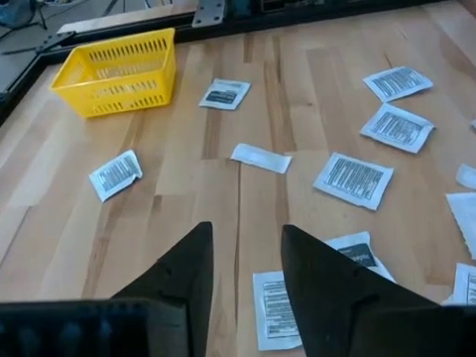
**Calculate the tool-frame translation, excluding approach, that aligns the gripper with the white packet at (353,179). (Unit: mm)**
108 millimeters right, then 42 millimeters down

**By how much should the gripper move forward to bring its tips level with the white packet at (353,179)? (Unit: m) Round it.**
About 0.18 meters

